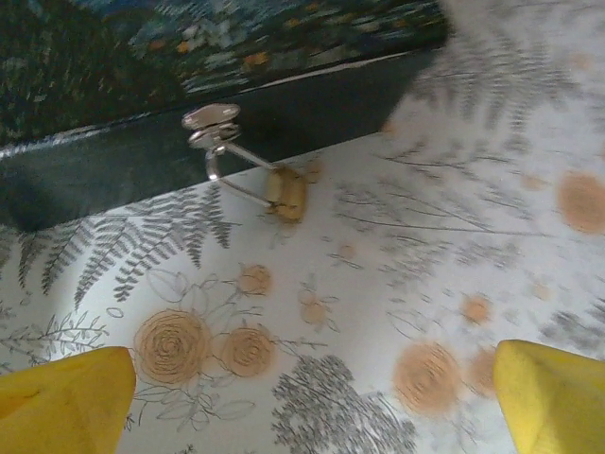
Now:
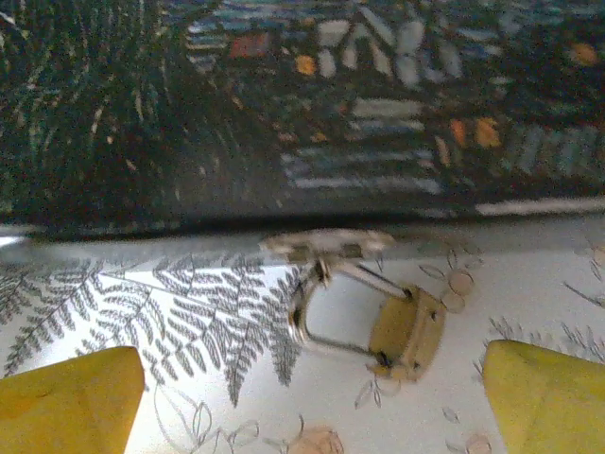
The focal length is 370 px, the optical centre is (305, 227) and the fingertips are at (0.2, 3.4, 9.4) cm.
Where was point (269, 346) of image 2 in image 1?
[210, 229]
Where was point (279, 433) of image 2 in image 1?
[230, 276]
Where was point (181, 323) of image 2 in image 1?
[151, 231]
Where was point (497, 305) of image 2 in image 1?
[337, 174]
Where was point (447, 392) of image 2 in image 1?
[320, 226]
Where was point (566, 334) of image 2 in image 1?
[379, 180]
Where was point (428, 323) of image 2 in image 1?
[294, 182]
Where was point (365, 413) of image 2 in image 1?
[277, 251]
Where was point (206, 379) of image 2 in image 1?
[177, 258]
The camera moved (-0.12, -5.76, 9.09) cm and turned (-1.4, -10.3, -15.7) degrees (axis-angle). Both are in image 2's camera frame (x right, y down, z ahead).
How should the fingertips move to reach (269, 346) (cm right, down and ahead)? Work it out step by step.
Match in image 1: (210, 229)
Lens distortion: small
Without the rotation = (210, 229) rotated by (1.4, 10.3, 15.7) degrees = (282, 204)
Shift in y = 204 - 346 = -142 px
Pixels from centre = 204 - 227 = -23 px
Depth = (focal length * move down - pixels from centre * move ahead) / shift = (370 * (-5.76) - (-23) * 9.09) / (-142) = (-2131.2 - (-209.07)) / (-142) = -1922.13 / (-142) = 13.5 cm
Right of the camera = (x - centre x) * depth / focal length = (269 - 305) * 13.5 / 370 = -1.3 cm
Down from the camera = (y - centre y) * depth / focal length = (346 - 227) * 13.5 / 370 = 4.3 cm
From the fingertips = (right, down, depth) - fingertips = (-1.3, 4.3, 13.5) - (0.2, 3.4, 9.4) = (-1.5, 0.9, 4.1) cm
Between the fingers? no
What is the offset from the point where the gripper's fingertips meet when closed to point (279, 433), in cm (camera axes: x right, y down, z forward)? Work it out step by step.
Match in image 1: (230, 276)
Lens distortion: small
Without the rotation = (230, 276) rotated by (1.4, 10.3, 15.7) degrees = (288, 253)
Shift in y = 253 - 433 = -180 px
Pixels from centre = 253 - 227 = 26 px
Depth = (focal length * move down - pixels from centre * move ahead) / shift = (370 * (-5.76) - 26 * 9.09) / (-180) = (-2131.2 - 236.34) / (-180) = -2367.54 / (-180) = 13.2 cm
Right of the camera = (x - centre x) * depth / focal length = (279 - 305) * 13.2 / 370 = -0.9 cm
Down from the camera = (y - centre y) * depth / focal length = (433 - 227) * 13.2 / 370 = 7.3 cm
From the fingertips = (right, down, depth) - fingertips = (-0.9, 7.3, 13.2) - (0.2, 3.4, 9.4) = (-1.1, 3.9, 3.8) cm
Between the fingers? no
